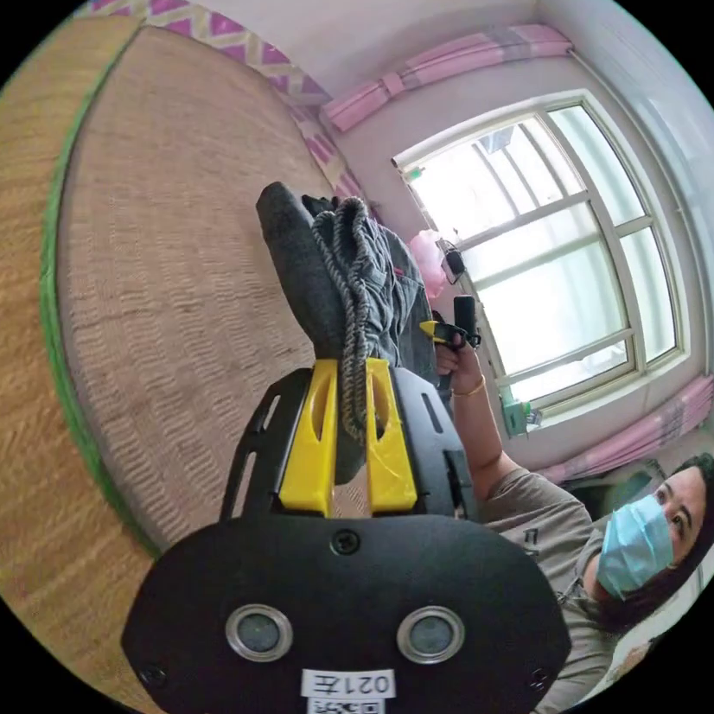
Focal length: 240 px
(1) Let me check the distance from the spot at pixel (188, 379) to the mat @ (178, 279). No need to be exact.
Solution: It's about 0.2 m.
